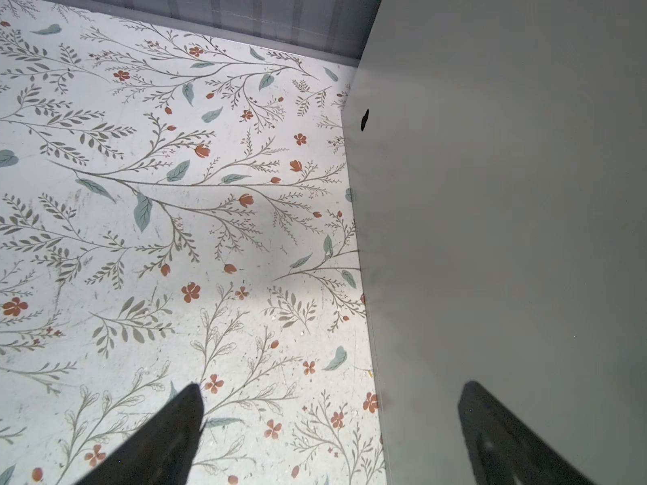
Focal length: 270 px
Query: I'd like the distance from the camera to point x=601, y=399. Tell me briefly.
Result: Estimated at 9.3 cm.
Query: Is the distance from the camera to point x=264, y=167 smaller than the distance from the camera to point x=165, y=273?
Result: No.
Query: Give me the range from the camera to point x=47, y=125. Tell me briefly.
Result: Roughly 28.3 cm.
